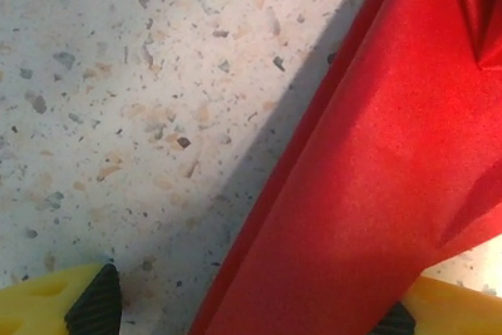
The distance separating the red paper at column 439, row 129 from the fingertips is 4.7 centimetres.
